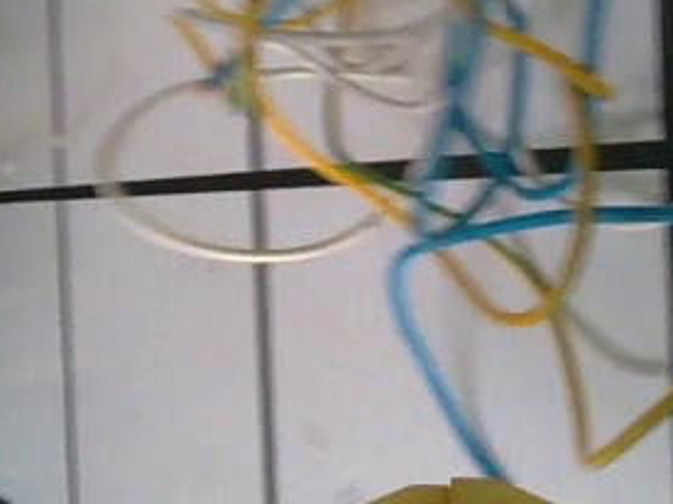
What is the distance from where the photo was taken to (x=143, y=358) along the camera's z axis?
0.249 m

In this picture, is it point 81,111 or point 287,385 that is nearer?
point 287,385

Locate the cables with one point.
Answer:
(478, 25)

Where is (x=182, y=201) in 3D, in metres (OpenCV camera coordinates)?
(-0.035, -0.012, 0.229)

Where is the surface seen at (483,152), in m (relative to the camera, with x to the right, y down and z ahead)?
(0.023, -0.016, 0.150)

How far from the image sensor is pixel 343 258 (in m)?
0.184

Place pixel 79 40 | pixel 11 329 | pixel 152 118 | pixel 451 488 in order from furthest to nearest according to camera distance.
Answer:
1. pixel 11 329
2. pixel 79 40
3. pixel 152 118
4. pixel 451 488

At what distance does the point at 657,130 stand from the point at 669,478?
4.8cm

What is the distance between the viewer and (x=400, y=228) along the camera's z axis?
0.170 metres

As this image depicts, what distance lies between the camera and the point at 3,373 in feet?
1.067

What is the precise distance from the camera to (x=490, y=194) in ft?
0.491

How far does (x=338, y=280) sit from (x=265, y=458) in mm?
47

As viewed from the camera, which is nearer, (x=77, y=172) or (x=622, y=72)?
(x=622, y=72)

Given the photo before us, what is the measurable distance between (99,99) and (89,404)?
8.4 centimetres

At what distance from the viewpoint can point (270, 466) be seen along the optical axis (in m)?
0.207

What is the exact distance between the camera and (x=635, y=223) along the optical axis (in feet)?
0.410

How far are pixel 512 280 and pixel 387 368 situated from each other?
3.5cm

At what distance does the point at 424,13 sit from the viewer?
162mm
